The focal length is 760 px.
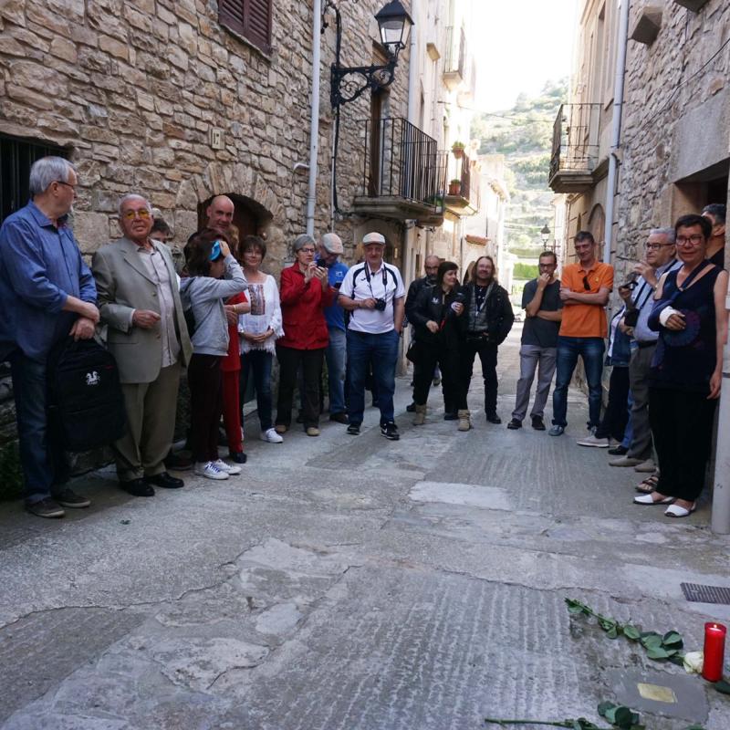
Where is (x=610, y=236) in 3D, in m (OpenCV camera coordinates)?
(3.08, -1.61, 9.55)

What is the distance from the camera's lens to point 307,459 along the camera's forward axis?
5.58 meters

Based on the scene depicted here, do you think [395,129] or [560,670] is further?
[395,129]

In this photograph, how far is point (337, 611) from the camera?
9.76ft

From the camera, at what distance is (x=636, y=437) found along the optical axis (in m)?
5.91

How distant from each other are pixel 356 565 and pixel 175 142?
3.90 m

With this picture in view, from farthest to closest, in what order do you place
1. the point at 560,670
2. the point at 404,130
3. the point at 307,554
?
the point at 404,130
the point at 307,554
the point at 560,670

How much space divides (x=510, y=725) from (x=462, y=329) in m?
5.44

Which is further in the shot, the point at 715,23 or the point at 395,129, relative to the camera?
the point at 395,129

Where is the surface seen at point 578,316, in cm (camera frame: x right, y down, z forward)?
(192, -44, 681)

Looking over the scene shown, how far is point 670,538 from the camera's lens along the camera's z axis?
160 inches

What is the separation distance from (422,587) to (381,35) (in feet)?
25.9

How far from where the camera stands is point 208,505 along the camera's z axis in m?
4.30

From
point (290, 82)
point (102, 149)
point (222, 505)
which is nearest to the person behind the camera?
point (222, 505)

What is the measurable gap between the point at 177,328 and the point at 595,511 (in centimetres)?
276

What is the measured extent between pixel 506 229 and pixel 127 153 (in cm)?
7167

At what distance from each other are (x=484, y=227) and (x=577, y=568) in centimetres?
3146

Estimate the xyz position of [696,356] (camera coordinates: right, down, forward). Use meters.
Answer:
(1.91, -0.05, 4.36)

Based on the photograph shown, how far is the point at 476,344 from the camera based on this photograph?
7.48 metres

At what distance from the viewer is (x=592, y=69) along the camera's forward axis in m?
12.4

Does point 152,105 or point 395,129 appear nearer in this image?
point 152,105

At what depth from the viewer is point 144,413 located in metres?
4.57

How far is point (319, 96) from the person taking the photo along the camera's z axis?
873 centimetres
